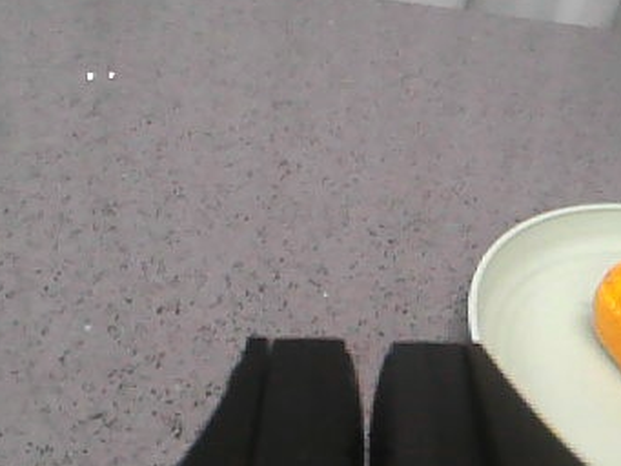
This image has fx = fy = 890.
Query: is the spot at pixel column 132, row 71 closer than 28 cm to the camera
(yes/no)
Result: No
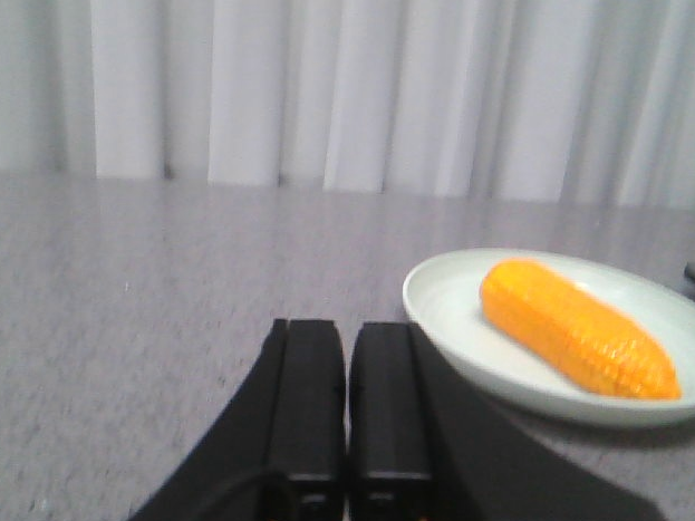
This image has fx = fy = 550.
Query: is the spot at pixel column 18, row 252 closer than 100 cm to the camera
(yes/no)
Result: Yes
